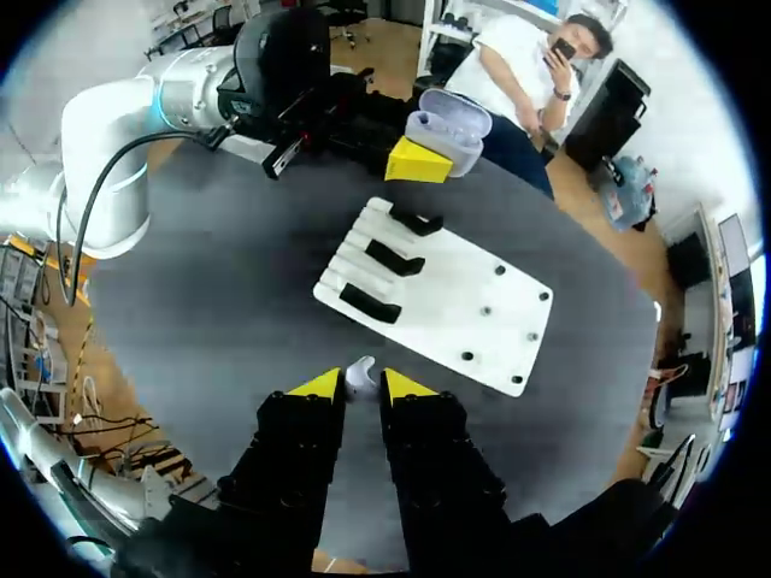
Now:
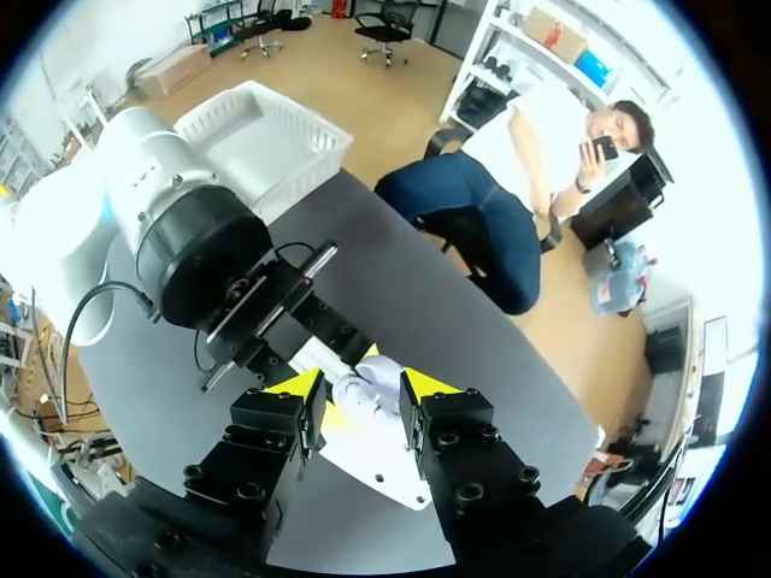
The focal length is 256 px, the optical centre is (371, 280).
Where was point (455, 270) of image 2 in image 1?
hidden
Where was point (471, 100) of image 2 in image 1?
[440, 57]
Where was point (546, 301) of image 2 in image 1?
hidden
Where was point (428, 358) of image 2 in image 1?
[474, 221]
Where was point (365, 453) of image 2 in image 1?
[444, 328]
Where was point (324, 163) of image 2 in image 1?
hidden
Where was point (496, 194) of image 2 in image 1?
hidden
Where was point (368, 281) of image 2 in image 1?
hidden
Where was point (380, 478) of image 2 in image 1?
[468, 356]
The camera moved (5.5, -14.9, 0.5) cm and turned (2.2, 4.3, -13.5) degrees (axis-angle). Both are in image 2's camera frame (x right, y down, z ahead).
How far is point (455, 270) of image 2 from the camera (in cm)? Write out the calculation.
In image 1: hidden, so can't triangulate
Estimated depth ≈ 39.8 cm
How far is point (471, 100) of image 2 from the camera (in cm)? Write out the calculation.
In image 1: (440, 57)
Lens distortion: too large to triangulate
Estimated depth ≈ 133.1 cm
